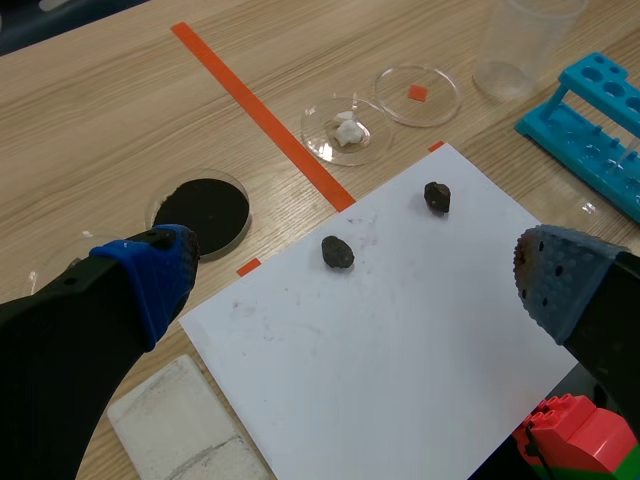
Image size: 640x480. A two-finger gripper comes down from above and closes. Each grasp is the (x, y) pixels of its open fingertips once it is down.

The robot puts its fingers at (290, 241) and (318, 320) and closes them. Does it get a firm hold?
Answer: No

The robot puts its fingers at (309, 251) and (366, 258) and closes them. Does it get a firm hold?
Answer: Yes

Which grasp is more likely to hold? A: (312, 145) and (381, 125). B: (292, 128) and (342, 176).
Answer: A

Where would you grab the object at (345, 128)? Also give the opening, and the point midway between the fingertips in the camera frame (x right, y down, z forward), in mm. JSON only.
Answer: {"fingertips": [[327, 135], [367, 129]], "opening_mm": 41, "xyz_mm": [24, -114, 390]}

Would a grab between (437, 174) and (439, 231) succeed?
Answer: Yes

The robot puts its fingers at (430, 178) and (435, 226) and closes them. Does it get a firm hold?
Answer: Yes

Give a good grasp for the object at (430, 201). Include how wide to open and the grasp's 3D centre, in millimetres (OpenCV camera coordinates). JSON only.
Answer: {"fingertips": [[410, 191], [460, 212]], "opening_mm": 48, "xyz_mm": [100, -41, 352]}

